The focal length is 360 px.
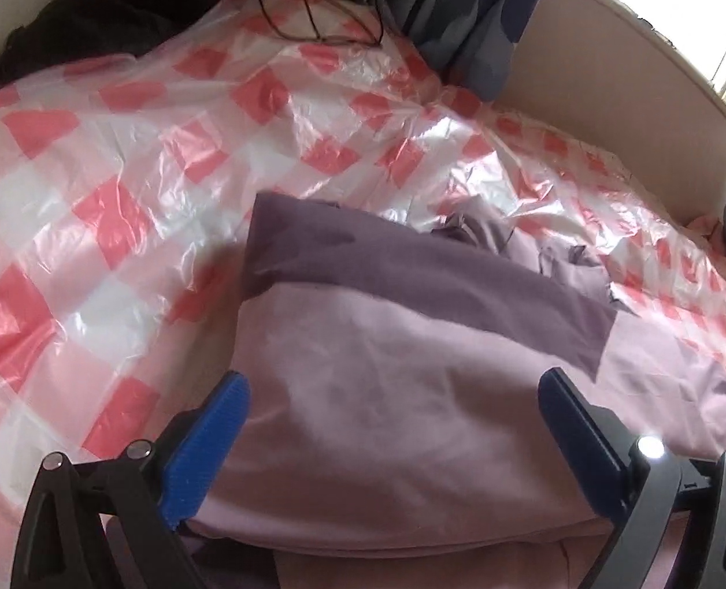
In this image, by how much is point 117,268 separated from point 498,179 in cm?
43.8

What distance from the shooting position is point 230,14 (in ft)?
1.064

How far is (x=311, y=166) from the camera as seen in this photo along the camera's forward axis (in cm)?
34.1

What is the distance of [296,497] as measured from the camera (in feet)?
0.455

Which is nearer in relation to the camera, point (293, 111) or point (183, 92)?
point (183, 92)

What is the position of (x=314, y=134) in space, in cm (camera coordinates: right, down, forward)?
(-5.5, -17.4, 36.1)

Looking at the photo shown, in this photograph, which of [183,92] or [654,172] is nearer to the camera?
[183,92]

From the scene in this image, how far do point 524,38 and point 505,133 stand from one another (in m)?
0.267

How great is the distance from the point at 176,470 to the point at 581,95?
927mm

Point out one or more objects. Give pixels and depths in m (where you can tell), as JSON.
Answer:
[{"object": "black cable", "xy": [312, 16]}, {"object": "folded lilac jacket", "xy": [393, 409]}, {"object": "red-and-white checked plastic sheet", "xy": [103, 212], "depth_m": 0.193}]

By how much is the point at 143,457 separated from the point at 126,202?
0.704 feet

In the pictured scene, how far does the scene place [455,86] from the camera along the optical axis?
1.829ft

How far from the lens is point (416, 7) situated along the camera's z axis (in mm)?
535

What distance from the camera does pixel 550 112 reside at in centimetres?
66.8

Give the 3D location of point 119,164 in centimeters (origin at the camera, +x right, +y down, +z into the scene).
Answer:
(-18.4, -9.3, 20.9)

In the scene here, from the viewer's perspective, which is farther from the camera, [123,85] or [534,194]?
[534,194]

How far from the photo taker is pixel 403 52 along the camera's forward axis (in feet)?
1.714

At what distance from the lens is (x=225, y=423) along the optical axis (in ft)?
0.308
